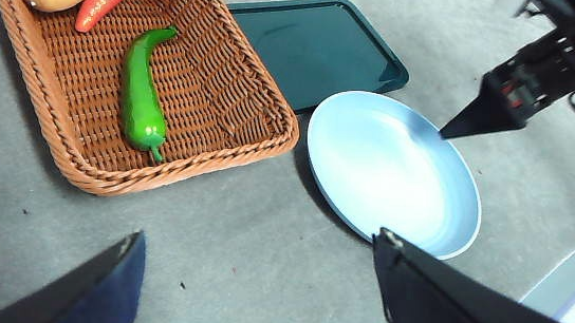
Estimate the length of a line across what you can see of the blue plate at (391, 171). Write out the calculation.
True size ≈ 19.6 cm
Edge pixels: (319, 104), (465, 250)
Size in pixels = √((465 − 319)² + (250 − 104)²) = 206 px
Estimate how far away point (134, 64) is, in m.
0.410
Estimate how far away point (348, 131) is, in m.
0.520
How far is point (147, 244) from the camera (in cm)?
36.3
